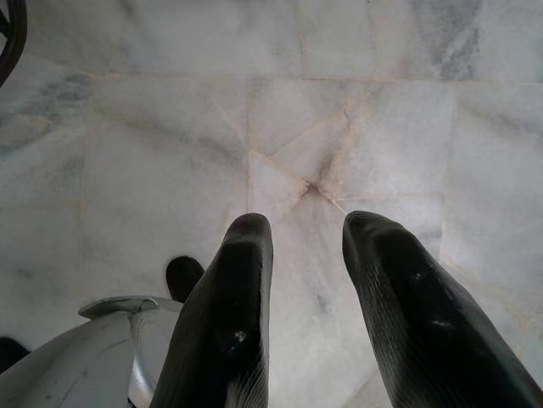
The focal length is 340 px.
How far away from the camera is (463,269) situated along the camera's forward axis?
0.692 m

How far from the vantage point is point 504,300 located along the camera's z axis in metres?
0.691

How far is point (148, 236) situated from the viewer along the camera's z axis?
25.79 inches

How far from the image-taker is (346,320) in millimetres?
666

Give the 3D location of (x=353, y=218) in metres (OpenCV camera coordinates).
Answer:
(0.025, 0.005, 0.104)

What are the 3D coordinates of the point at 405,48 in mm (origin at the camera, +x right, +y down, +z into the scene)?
(283, -324, 728)

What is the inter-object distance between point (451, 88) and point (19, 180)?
2.930 feet

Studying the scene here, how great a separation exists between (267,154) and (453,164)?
15.26 inches

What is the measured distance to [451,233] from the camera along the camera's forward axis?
2.285 ft

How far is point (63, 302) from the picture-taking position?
635 millimetres

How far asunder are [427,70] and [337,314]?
0.542 meters

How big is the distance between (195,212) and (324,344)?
0.356m

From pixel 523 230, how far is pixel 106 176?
2.789 feet

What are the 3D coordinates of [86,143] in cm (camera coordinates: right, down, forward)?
(-36.5, -11.2, 66.6)

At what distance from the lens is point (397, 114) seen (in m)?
0.712

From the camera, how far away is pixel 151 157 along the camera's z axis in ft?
2.197

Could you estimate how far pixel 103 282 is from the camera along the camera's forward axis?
0.643 metres

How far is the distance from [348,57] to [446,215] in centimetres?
38.6
